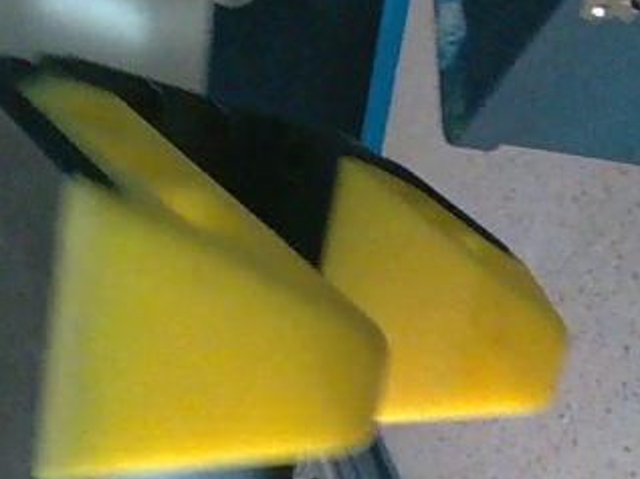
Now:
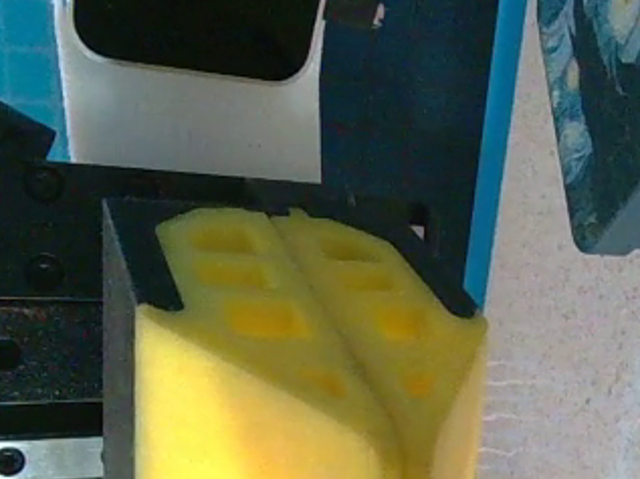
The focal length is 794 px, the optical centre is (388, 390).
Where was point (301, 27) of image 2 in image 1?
moved
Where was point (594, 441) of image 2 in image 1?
hidden
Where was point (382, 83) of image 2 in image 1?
out of view
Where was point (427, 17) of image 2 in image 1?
out of view
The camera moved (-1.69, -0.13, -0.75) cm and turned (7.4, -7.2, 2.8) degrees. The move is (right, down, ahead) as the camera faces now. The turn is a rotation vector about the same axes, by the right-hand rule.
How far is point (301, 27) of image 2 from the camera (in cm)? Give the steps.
In image 1: it moved, so can't triangulate
Depth by eye ≈ 14.3 cm
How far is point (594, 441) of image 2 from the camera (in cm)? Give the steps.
In image 1: hidden, so can't triangulate
Depth by eye ≈ 42.8 cm
